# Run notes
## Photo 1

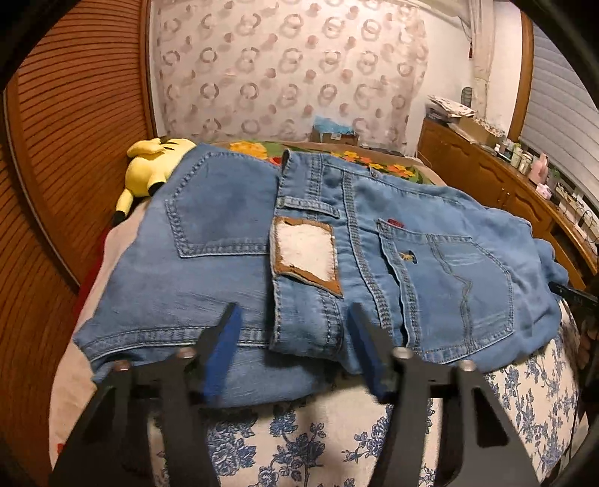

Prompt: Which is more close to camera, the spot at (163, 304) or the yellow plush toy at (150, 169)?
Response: the spot at (163, 304)

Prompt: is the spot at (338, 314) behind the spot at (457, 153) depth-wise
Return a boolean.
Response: false

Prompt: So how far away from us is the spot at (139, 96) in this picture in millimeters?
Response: approx. 633 millimeters

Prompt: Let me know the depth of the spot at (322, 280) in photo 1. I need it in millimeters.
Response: approx. 151 millimeters

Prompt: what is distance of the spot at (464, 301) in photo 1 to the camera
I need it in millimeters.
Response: approx. 176 millimeters

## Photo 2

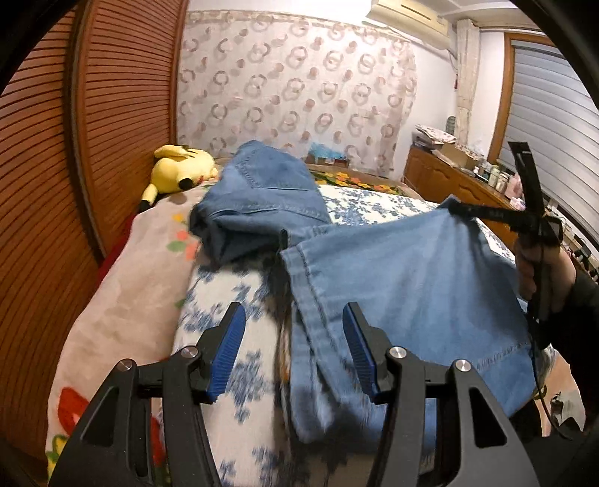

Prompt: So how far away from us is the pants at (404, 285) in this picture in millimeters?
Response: approx. 199 millimeters

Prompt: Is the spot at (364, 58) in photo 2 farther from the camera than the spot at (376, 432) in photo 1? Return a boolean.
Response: true

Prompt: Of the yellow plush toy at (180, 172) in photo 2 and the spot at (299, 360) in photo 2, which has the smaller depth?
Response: the spot at (299, 360) in photo 2

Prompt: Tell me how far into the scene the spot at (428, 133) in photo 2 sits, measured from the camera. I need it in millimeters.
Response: approx. 1659 millimeters

